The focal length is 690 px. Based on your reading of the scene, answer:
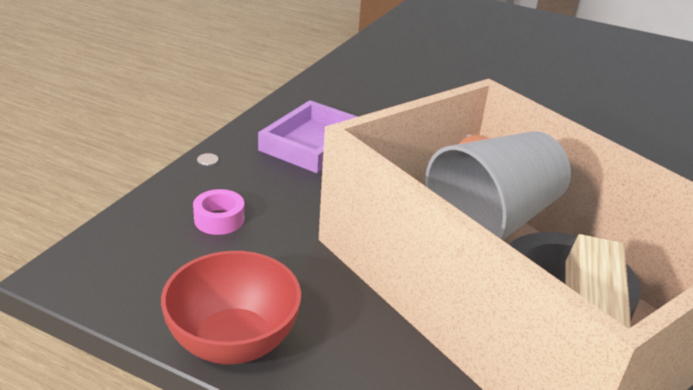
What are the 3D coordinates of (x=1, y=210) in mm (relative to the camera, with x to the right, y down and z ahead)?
(-1011, 46, 2007)

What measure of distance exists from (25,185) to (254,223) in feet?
5.65

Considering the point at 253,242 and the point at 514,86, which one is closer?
the point at 253,242

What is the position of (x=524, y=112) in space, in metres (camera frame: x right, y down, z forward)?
(0.167, -0.077, 0.643)

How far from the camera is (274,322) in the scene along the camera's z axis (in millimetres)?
537

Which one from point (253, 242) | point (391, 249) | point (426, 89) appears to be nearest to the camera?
point (391, 249)

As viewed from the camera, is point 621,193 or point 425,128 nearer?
point 621,193

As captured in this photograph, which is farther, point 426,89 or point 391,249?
point 426,89

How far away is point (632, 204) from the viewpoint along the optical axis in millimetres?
579

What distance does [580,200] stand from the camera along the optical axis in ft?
2.04

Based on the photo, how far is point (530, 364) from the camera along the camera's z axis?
45.8cm

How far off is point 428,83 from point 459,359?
514 mm

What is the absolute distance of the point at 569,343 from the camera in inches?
16.66

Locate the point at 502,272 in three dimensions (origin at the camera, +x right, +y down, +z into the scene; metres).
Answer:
(0.103, 0.051, 0.453)

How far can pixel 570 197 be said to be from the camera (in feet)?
2.06

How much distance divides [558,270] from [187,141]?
1.98 meters

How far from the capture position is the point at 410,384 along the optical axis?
50.7cm

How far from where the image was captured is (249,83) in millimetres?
2828

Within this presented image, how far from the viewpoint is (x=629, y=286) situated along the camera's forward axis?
0.54 m

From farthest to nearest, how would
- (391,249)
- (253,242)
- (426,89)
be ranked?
(426,89) → (253,242) → (391,249)

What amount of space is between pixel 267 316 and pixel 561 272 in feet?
0.84

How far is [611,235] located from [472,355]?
0.19 m

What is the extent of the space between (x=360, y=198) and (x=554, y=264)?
0.18 m
